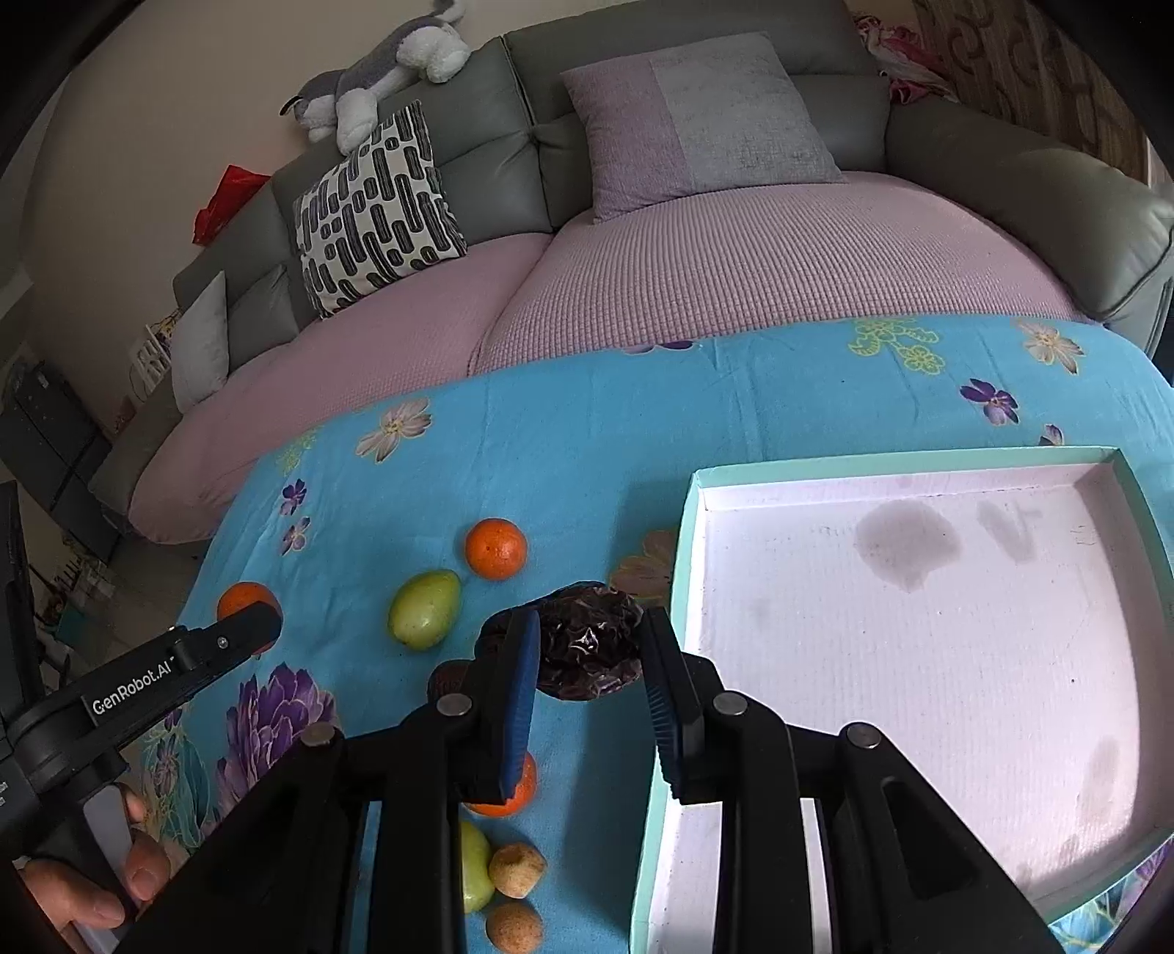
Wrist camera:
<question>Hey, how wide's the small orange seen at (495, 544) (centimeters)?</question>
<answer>3.6</answer>
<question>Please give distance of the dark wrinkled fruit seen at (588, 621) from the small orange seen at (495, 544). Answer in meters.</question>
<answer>0.135</answer>
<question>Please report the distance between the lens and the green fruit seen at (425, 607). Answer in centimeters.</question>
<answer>23.0</answer>
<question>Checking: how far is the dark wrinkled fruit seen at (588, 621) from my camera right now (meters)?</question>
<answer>0.119</answer>
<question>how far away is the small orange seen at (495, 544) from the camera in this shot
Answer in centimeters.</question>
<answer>24.3</answer>
